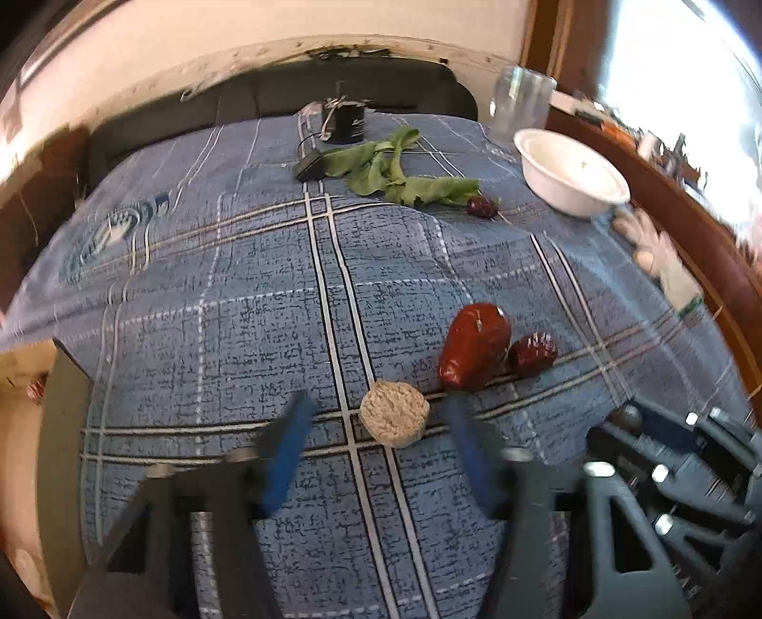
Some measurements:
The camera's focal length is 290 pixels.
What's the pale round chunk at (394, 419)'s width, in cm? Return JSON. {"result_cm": 2.7}
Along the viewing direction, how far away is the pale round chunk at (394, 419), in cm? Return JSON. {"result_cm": 10.7}
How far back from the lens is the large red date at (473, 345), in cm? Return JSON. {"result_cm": 12.1}
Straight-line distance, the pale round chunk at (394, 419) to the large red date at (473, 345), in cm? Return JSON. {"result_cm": 4.6}
